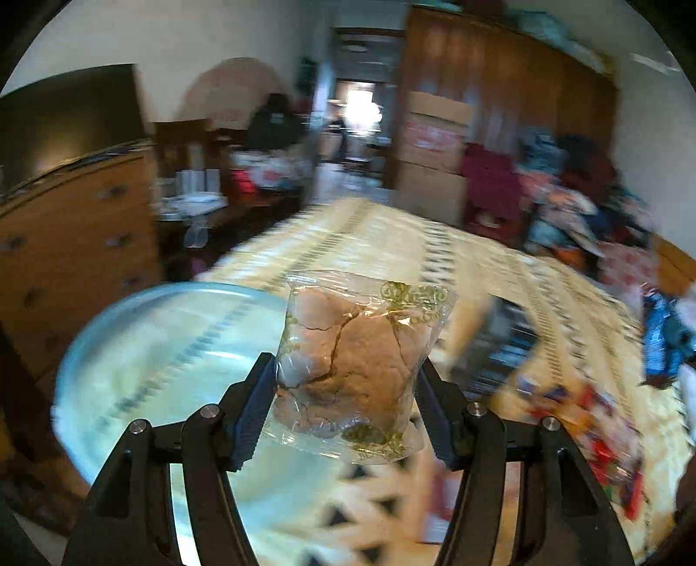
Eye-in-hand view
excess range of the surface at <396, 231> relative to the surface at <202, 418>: 99 centimeters
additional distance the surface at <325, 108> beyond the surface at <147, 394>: 165 centimeters
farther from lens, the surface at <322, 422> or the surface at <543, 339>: the surface at <543, 339>
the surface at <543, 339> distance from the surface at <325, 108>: 232 centimeters
